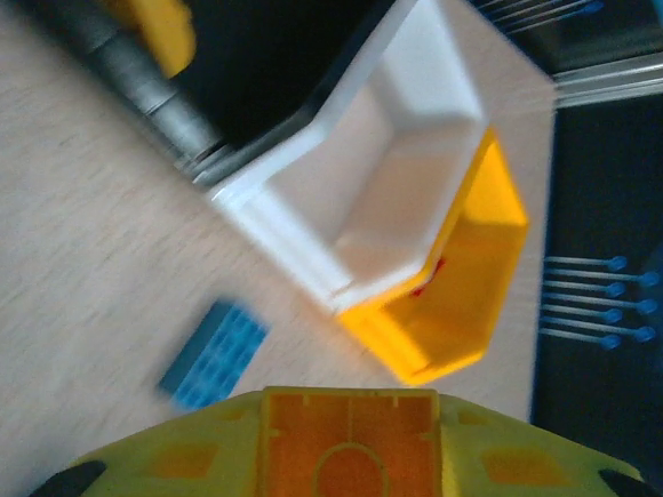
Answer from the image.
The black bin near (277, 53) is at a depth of 27.9 centimeters.
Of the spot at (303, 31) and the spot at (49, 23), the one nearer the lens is the spot at (49, 23).
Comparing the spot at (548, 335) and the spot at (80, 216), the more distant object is the spot at (548, 335).
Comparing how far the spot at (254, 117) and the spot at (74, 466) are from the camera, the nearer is the spot at (74, 466).
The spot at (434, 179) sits 31.7 centimeters from the camera.
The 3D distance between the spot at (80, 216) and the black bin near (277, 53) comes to 15.1 centimeters.
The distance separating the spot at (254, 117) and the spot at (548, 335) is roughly 60.0 centimeters.
